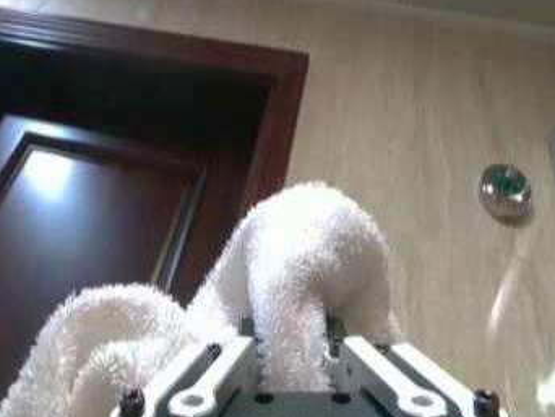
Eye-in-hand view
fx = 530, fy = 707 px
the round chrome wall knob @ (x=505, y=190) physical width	9 centimetres
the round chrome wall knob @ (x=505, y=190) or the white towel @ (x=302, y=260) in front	the white towel
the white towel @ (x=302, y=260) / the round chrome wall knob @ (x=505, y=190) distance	88 centimetres
